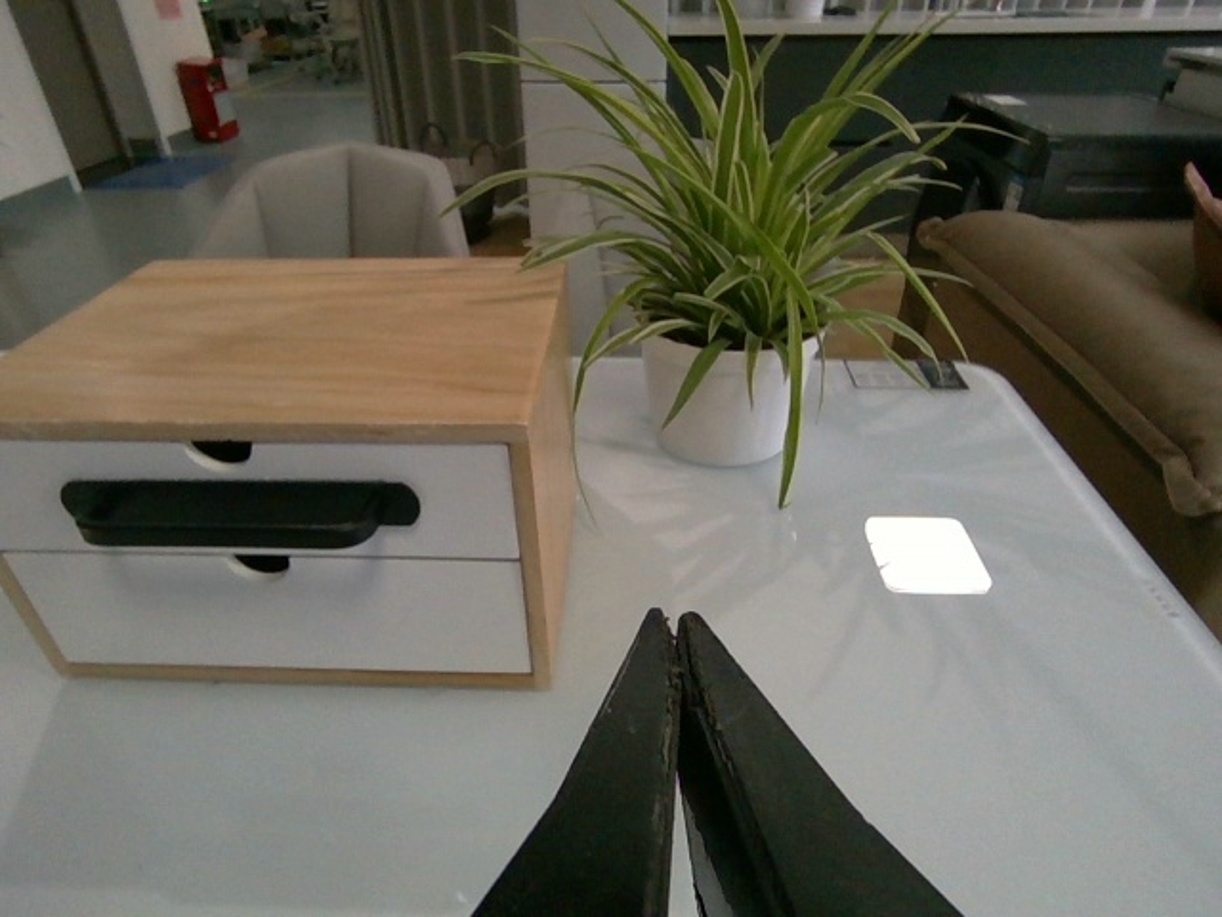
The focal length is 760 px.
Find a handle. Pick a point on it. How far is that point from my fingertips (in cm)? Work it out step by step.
Where the fingertips would meet: pixel (671, 638), depth ≈ 10.0 cm
Handle: pixel (121, 514), depth ≈ 41.5 cm
Ahead = object depth − fingertip depth = 41.5 − 10.0 = 31.5 cm
Right of the fingertips ≈ -27.8 cm
Down from the fingertips ≈ 0.3 cm
Distance = √(ahead² + right² + down²) = √(31.5² + (-27.8)² + 0.3²) = 42.0 cm
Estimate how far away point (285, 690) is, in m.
0.518
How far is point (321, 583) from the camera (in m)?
0.461
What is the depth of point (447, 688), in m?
0.518
